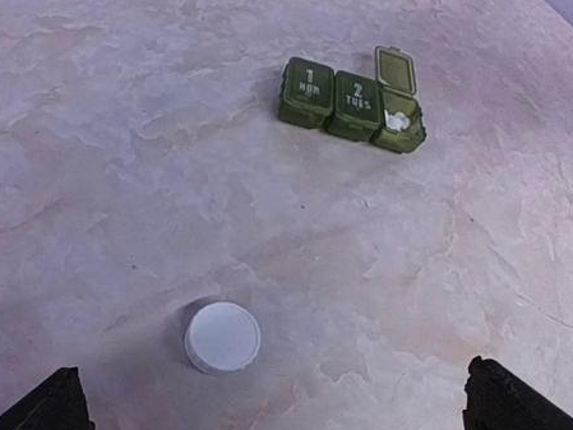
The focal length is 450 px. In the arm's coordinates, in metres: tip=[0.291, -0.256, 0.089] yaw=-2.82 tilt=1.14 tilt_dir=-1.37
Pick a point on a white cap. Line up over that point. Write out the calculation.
White cap: at (222, 337)
Going straight down, the gripper lands at: (221, 428)
Offset right in the image: about -0.003 m
Offset up in the image: about 0.036 m
Image right, in the arm's axes = (cos(yaw), sin(yaw)) = (cos(-2.82), sin(-2.82)) = (-0.949, -0.316)
Image up, in the arm's axes = (-sin(yaw), cos(yaw)) = (0.316, -0.949)
Move = offset right * image right + offset up * image up = -0.003 * (-0.949, -0.316) + 0.036 * (0.316, -0.949) = (0.014, -0.033) m
New position = tip + move = (0.291, -0.256) + (0.014, -0.033) = (0.305, -0.289) m
Length of the move = sqrt(0.014^2 + (-0.033)^2) = 0.036 m
Lined up before moving (within 0.02 m)? 0.036 >= 0.02, so no
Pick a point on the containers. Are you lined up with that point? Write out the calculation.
Containers: at (341, 102)
Going straight down, the gripper lands at: (221, 428)
Offset right in the image: about 0.056 m
Offset up in the image: about 0.167 m
Image right, in the arm's axes = (cos(yaw), sin(yaw)) = (cos(-2.82), sin(-2.82)) = (-0.949, -0.316)
Image up, in the arm's axes = (-sin(yaw), cos(yaw)) = (0.316, -0.949)
Move = offset right * image right + offset up * image up = 0.056 * (-0.949, -0.316) + 0.167 * (0.316, -0.949) = (0.000, -0.176) m
New position = tip + move = (0.291, -0.256) + (0.000, -0.176) = (0.291, -0.432) m
Length of the move = sqrt(0.000^2 + (-0.176)^2) = 0.176 m
Lined up (within 0.02 m)? 0.176 >= 0.02, so no
